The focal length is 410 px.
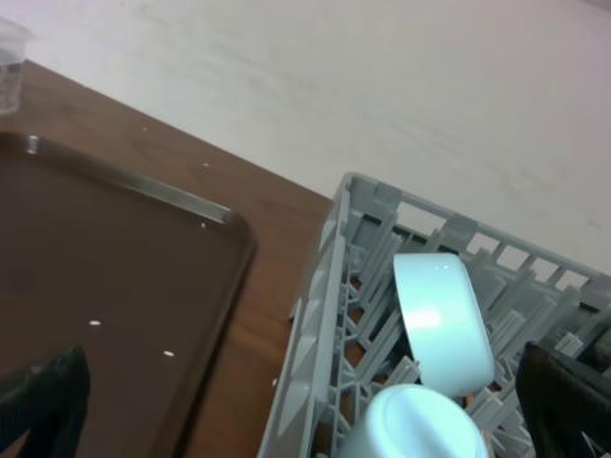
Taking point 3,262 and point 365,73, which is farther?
point 365,73

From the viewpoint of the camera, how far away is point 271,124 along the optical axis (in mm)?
613

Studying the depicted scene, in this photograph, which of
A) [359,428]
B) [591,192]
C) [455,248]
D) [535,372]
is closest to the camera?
[535,372]

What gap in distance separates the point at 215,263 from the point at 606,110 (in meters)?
0.501

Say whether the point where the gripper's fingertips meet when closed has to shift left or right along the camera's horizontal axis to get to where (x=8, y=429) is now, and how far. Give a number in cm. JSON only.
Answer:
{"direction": "left", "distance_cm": 4.7}

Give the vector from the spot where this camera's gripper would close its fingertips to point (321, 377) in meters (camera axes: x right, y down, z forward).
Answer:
(0.007, 0.035, 0.100)

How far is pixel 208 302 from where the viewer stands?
355 millimetres

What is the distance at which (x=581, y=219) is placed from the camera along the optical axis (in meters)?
0.556

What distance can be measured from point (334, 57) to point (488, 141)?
236 mm

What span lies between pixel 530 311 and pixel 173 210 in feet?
1.436

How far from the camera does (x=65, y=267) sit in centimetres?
32.8

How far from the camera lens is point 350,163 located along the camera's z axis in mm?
606

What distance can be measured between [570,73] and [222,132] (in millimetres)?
476

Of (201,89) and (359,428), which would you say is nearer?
(359,428)

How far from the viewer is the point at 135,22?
0.605 metres

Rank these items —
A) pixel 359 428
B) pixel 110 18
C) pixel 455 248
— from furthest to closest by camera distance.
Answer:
pixel 110 18 > pixel 455 248 > pixel 359 428

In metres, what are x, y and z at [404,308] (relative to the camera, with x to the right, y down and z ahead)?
(0.066, 0.053, 0.277)

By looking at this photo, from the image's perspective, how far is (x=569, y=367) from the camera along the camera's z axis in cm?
7.7

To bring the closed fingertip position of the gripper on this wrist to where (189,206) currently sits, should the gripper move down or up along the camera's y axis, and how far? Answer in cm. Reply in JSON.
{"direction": "up", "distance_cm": 5.9}

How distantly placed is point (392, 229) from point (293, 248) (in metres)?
0.124

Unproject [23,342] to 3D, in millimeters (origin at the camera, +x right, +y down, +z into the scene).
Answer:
(-180, 73, 262)

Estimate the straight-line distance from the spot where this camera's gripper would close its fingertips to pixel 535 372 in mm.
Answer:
49

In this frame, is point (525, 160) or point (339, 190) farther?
point (525, 160)

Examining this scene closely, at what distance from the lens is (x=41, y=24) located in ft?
2.119

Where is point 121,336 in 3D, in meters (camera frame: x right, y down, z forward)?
(-0.131, 0.076, 0.293)

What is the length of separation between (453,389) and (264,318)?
0.167m

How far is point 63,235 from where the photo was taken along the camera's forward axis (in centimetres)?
35.6
